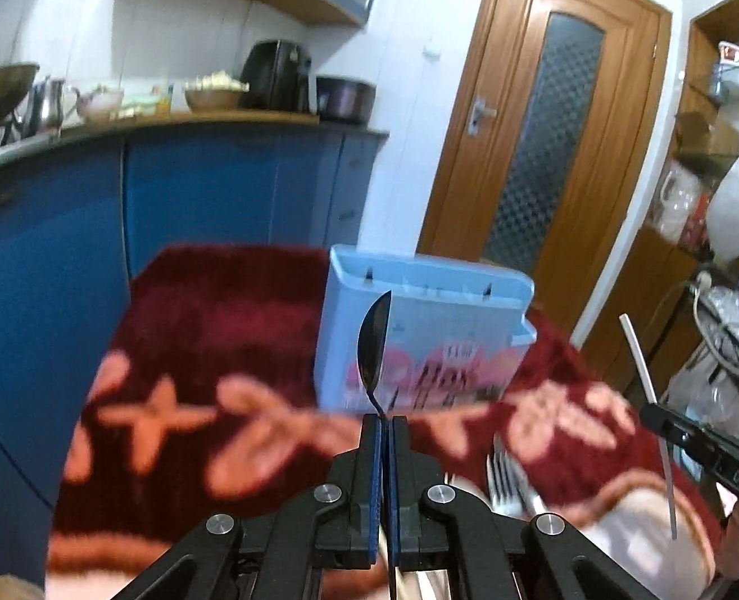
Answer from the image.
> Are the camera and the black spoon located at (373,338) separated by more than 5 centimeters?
yes
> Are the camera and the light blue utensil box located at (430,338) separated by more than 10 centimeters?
yes
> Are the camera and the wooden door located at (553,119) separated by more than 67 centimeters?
yes
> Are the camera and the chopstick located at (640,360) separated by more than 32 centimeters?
no
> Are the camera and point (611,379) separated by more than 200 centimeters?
no
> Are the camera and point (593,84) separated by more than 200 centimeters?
no
